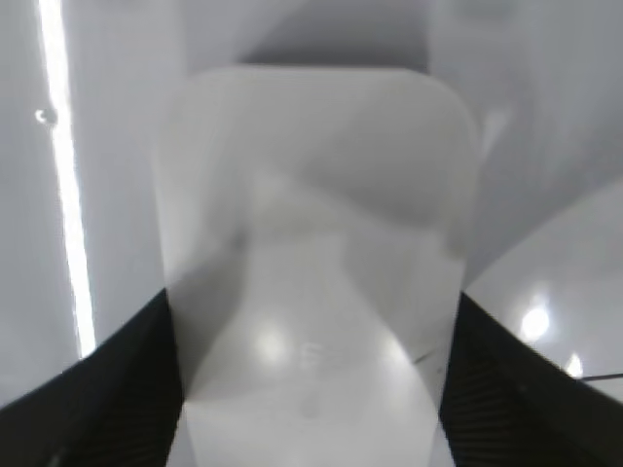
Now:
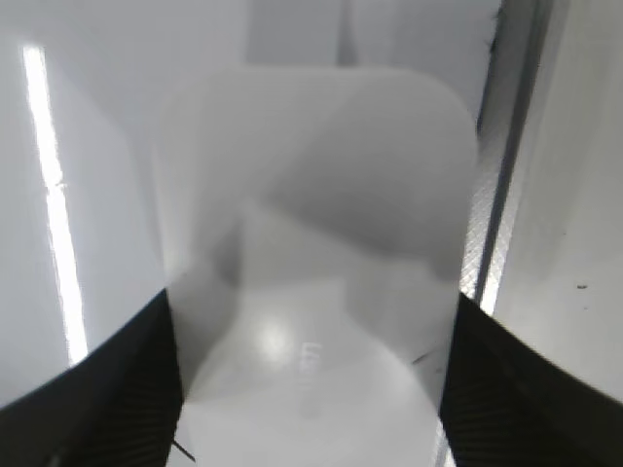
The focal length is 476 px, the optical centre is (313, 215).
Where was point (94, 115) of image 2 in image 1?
out of view
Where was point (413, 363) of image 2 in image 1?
moved
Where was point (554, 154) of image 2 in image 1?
out of view
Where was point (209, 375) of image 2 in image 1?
moved
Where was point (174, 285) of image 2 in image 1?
moved
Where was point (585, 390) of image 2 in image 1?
on the gripper
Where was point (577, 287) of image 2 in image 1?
out of view
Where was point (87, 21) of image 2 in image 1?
out of view
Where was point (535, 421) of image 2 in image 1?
on the gripper
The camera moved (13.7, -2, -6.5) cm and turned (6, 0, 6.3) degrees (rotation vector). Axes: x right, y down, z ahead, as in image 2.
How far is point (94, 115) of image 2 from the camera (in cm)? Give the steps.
Same point in image 1: out of view, so can't triangulate
Depth by eye ≈ 15.7 cm
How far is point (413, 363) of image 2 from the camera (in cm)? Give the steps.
Same point in image 1: it moved, so can't triangulate
Depth by eye ≈ 10.3 cm
